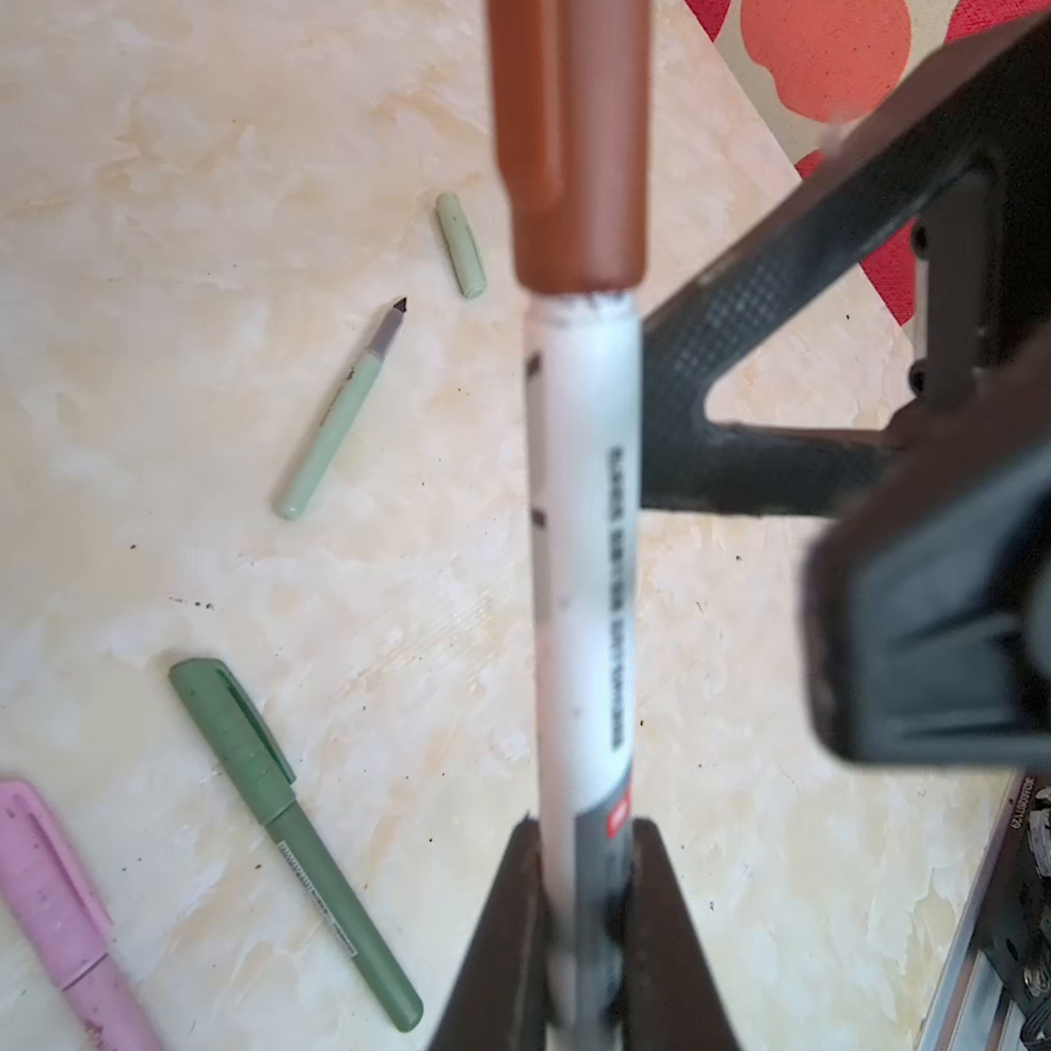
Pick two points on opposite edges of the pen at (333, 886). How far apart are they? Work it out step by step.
True span ~ 13.6 cm
Opposite edges: (190, 660), (418, 1021)
Apparent span = sqrt((418 - 190)**2 + (1021 - 660)**2) = 427 px
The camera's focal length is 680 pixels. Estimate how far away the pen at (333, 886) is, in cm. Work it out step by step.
Depth = focal length * true span / apparent span = 680 * 13.6 / 427 = 21.7 cm
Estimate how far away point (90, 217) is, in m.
0.279
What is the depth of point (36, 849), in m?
0.193
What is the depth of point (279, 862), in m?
0.230
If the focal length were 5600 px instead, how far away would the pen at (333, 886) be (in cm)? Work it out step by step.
Depth = focal length * true span / apparent span = 5600 * 13.6 / 427 = 178.4 cm
